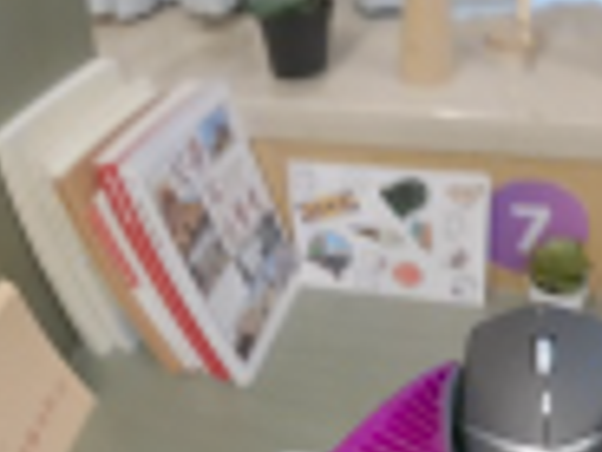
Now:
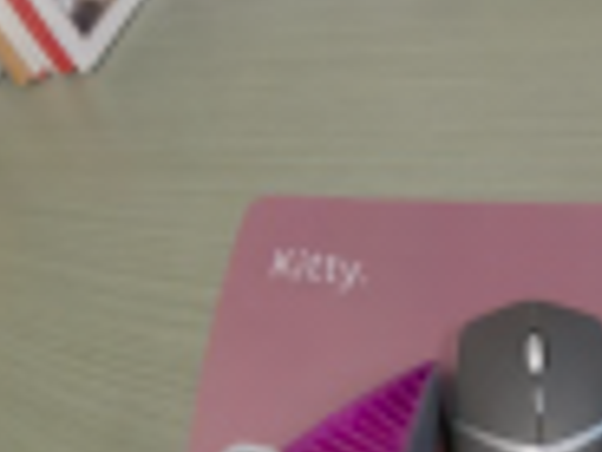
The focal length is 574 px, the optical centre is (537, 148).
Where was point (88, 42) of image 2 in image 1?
[245, 364]
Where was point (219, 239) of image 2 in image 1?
out of view
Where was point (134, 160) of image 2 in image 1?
out of view
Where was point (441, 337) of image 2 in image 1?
out of view
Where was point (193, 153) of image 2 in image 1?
out of view
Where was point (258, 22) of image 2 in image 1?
[388, 382]
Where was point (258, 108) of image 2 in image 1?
hidden
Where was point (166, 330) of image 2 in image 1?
out of view
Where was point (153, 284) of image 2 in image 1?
out of view
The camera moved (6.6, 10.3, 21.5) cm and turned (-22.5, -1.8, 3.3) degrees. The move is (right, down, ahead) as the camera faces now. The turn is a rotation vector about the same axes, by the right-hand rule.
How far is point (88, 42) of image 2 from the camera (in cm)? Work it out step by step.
Match in image 1: (245, 364)
Lens distortion: too large to triangulate
Depth by eye ≈ 31.0 cm
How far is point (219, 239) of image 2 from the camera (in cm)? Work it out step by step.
Match in image 1: out of view, so can't triangulate
Depth by eye ≈ 24.0 cm
